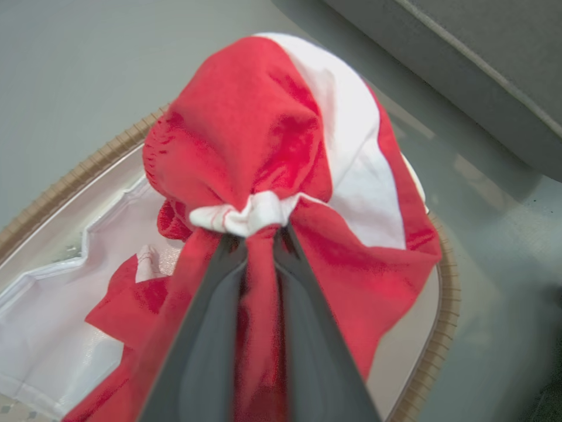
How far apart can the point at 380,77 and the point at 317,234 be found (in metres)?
0.40

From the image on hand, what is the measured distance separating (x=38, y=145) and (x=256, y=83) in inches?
13.22

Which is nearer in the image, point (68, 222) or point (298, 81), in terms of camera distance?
point (298, 81)

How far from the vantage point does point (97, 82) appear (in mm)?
326

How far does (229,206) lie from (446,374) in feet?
1.26

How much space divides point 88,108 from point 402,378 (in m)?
0.41

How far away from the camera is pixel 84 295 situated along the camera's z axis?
19.6 centimetres

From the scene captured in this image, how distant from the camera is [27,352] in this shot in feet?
0.54

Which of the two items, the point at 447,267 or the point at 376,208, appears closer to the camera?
the point at 376,208

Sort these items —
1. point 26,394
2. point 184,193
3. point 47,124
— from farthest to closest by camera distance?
point 47,124 → point 26,394 → point 184,193

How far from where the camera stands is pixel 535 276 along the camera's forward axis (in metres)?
0.41

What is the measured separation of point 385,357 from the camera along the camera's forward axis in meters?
0.21

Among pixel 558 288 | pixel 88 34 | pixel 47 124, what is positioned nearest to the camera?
pixel 47 124

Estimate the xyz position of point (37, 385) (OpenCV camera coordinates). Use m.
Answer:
(-0.163, 0.119, 0.171)

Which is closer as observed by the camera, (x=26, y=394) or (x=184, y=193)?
(x=184, y=193)

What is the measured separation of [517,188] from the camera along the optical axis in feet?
1.45

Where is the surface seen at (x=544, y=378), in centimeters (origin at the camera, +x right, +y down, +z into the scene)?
(33.7, 21.5, 38.1)

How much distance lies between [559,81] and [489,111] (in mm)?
82

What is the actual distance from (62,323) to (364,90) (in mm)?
239

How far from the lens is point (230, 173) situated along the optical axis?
98mm

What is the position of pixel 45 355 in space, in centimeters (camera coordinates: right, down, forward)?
(-15.8, 9.8, 17.4)

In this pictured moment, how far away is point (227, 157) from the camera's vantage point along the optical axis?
0.10 m

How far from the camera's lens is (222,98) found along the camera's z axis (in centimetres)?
10.2
